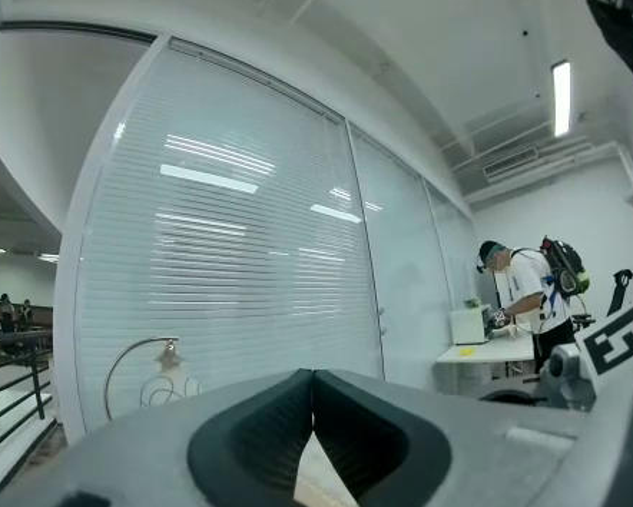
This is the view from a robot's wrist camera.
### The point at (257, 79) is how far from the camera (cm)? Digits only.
90.7

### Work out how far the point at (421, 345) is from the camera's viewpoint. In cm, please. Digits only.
114.9

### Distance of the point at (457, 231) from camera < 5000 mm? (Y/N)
Y.

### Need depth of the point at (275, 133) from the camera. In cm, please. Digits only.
87.8

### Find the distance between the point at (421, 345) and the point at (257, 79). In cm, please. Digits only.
171.0

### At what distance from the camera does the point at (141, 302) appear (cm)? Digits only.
44.0

